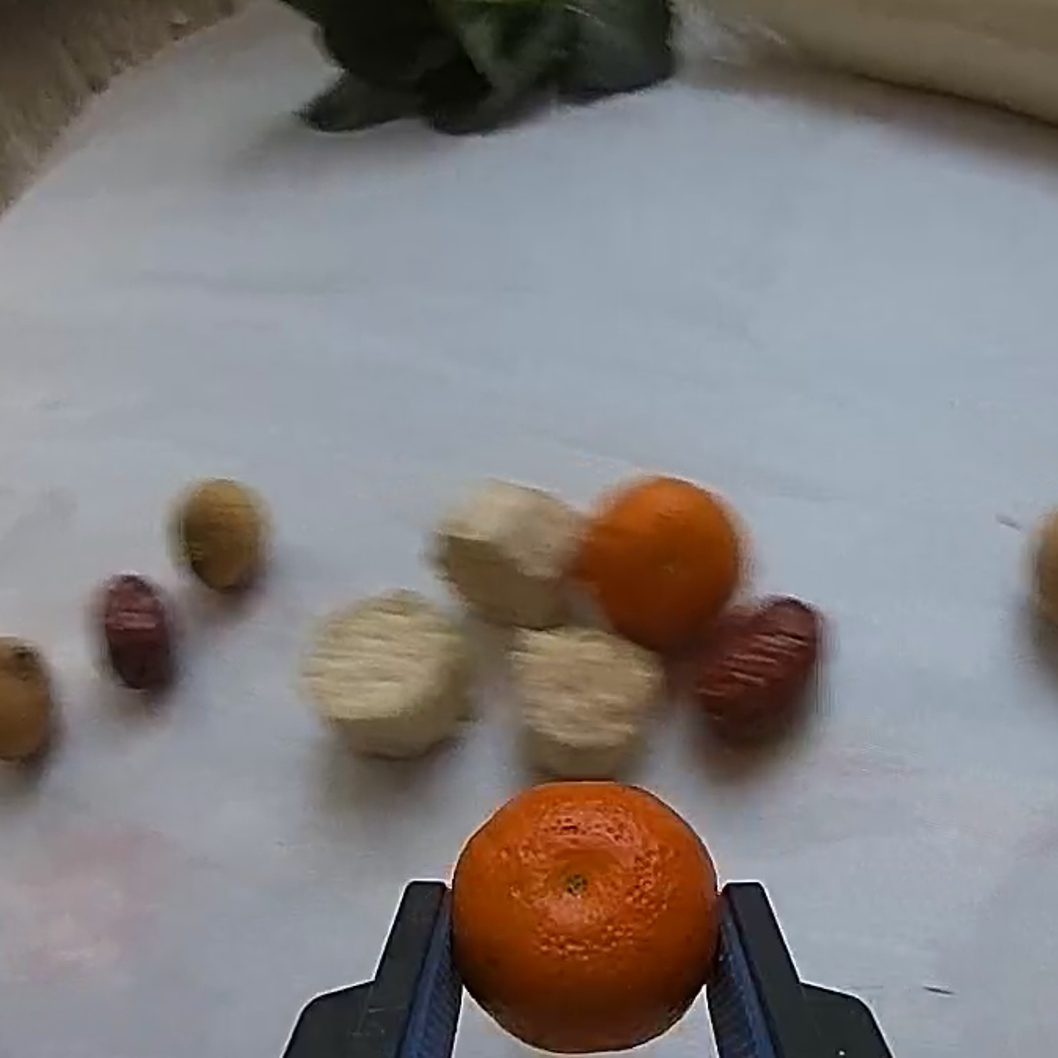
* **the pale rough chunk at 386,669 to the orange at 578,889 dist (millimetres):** 81
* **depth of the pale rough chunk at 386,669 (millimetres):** 176
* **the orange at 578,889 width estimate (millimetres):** 31
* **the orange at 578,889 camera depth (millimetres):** 107
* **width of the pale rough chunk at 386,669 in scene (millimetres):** 30
